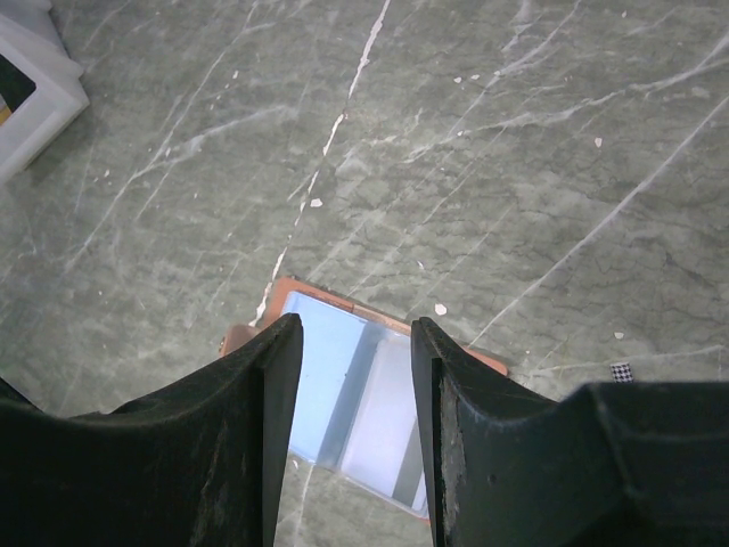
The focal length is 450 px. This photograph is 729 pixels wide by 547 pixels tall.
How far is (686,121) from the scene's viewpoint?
23.7cm

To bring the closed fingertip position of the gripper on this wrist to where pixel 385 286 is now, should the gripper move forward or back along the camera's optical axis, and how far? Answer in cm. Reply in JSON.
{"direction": "forward", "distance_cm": 13.6}

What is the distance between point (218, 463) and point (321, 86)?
28.9cm

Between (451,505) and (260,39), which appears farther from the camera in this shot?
(260,39)

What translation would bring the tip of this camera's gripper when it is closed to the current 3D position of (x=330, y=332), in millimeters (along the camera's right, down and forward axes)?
(-23, 22, 134)

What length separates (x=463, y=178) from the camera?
27.6 cm

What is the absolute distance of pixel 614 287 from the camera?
0.24m

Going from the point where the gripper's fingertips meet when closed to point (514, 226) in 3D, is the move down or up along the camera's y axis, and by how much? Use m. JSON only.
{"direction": "up", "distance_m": 0.043}

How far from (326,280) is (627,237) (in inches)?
7.12

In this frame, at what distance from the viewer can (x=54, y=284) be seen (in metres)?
0.39

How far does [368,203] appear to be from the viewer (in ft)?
0.97

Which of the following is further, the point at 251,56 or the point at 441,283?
the point at 251,56

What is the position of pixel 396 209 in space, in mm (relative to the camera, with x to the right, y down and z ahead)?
(15, -39, 288)

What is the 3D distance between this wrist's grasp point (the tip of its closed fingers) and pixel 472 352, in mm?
128

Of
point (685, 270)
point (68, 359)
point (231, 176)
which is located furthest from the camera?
point (68, 359)

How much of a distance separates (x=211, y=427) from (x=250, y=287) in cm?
25.3

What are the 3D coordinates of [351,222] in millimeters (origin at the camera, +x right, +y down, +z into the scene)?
(-14, -32, 298)

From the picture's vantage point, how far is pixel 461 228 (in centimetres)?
27.3

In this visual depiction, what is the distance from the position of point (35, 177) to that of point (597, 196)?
1.543 feet

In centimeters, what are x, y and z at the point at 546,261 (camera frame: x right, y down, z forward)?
(9.9, -0.5, 25.5)

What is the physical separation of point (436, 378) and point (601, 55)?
9.56 inches

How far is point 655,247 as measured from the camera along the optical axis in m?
0.24

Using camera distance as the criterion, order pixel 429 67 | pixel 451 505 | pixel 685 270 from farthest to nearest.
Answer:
pixel 429 67 > pixel 685 270 > pixel 451 505

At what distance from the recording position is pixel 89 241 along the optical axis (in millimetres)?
380

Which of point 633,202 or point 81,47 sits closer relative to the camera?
point 633,202

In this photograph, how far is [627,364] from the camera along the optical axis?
9.14 inches

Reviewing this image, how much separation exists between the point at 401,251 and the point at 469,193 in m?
0.06
